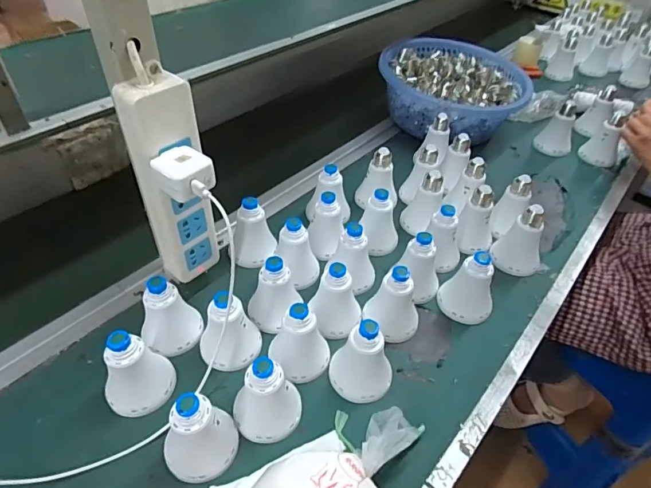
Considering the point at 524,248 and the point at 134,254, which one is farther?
the point at 134,254

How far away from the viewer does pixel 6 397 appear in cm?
42.7

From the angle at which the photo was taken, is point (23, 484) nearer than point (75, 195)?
Yes

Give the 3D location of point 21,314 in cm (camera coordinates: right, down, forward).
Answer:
(-38.9, 9.1, 55.6)

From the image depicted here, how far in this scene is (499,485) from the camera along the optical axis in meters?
1.06

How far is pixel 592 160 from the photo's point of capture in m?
0.81

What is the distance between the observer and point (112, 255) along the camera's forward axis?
621 millimetres

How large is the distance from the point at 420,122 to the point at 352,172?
0.17 m

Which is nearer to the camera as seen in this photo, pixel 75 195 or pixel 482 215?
pixel 482 215

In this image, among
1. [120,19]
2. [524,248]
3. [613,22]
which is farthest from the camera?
[613,22]

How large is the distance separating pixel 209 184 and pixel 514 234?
1.313 feet

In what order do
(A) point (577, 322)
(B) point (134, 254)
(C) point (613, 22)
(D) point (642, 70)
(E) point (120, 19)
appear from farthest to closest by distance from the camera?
(C) point (613, 22) → (D) point (642, 70) → (A) point (577, 322) → (B) point (134, 254) → (E) point (120, 19)

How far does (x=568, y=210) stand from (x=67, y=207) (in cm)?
78.4

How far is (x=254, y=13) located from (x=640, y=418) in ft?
5.13

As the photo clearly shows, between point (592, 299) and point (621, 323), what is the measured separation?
56mm

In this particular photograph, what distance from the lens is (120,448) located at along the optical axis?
400 mm

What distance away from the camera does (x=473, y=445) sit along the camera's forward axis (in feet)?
1.35

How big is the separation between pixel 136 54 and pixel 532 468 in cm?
128.9

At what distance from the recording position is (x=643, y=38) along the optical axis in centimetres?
115.6

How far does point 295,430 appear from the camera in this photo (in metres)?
0.41

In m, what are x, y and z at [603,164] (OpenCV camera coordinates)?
(0.512, -0.146, 0.800)

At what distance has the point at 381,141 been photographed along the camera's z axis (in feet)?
2.68

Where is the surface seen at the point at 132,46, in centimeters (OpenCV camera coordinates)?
(-15.6, -16.0, 35.1)
